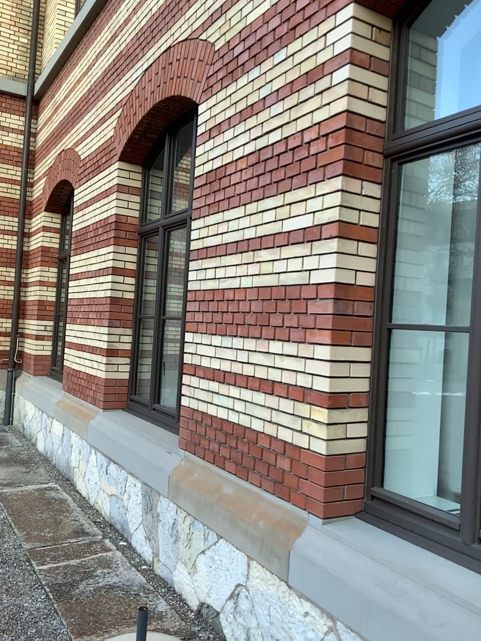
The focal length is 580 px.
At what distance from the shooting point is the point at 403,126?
9.43ft

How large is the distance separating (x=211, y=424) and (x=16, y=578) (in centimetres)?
159

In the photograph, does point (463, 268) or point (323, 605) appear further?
point (463, 268)

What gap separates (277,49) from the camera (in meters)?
3.14

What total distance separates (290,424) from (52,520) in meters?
2.63

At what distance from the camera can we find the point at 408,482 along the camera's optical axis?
9.78 feet

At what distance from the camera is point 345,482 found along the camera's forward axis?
263cm

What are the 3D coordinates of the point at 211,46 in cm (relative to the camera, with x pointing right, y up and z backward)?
(-19, 182, -385)

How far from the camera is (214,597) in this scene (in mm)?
3213

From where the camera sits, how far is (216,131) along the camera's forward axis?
12.1ft

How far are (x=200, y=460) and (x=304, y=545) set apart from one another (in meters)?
1.28

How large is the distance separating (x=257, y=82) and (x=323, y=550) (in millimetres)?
2476

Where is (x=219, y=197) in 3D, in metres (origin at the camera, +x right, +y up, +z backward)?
(-0.13, 0.77, -3.60)

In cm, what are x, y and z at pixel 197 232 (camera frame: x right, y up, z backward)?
(-28, 57, -379)

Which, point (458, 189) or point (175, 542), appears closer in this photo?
point (458, 189)

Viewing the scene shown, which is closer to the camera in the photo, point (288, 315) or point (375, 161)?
point (375, 161)

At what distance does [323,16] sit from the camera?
2.81m

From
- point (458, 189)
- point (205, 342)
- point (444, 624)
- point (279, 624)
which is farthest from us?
point (205, 342)

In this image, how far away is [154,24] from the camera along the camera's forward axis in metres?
4.85

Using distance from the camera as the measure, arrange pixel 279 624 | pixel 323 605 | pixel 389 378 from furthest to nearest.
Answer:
pixel 389 378 > pixel 279 624 > pixel 323 605

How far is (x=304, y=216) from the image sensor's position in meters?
2.83

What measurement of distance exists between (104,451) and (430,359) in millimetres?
2924

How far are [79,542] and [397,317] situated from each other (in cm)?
287
